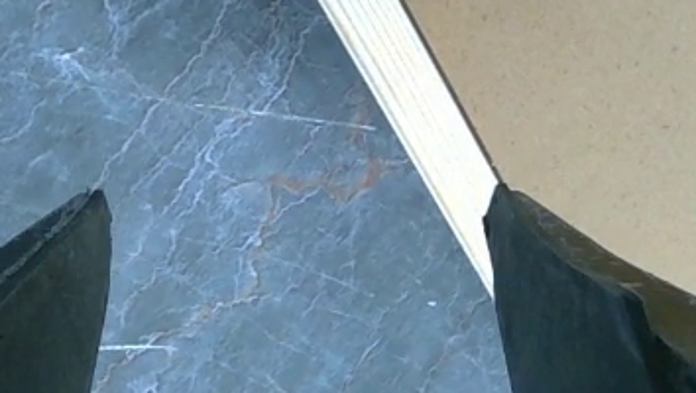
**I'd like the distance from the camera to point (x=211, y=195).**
roughly 22.8cm

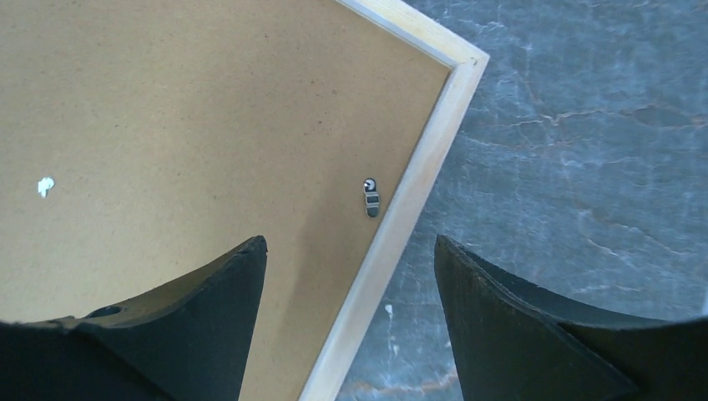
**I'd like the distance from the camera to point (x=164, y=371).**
roughly 7.0cm

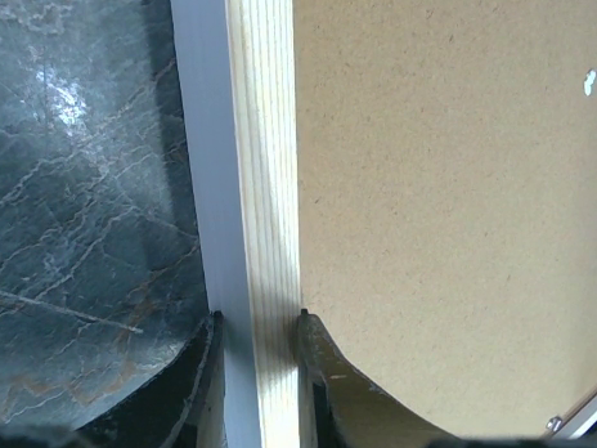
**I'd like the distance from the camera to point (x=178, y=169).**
roughly 12.6cm

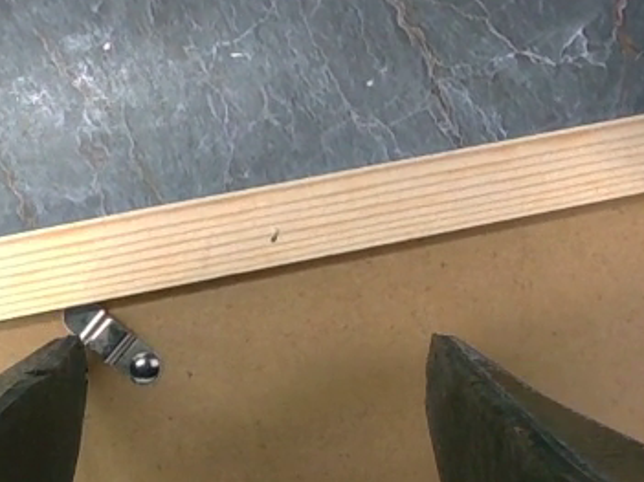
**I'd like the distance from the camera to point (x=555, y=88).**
roughly 17.9cm

